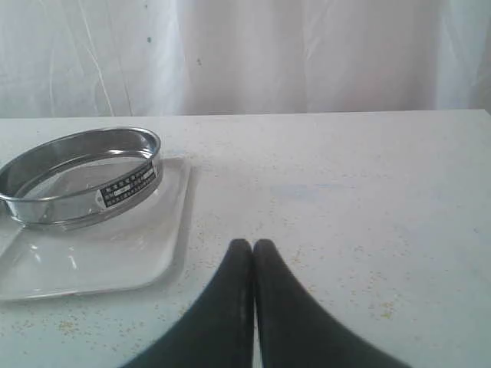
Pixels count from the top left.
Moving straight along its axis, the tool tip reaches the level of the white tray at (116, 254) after 0.25 meters.
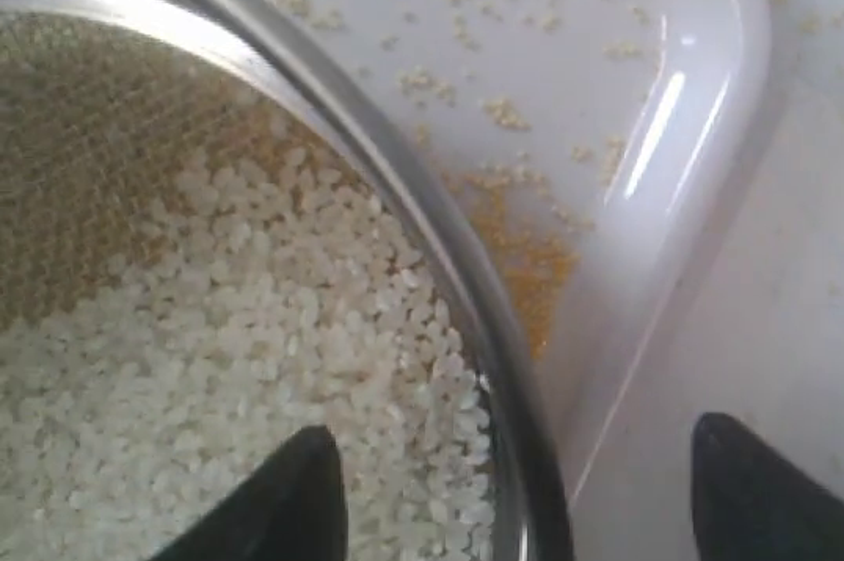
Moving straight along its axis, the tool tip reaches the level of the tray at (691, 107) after 0.05 meters.
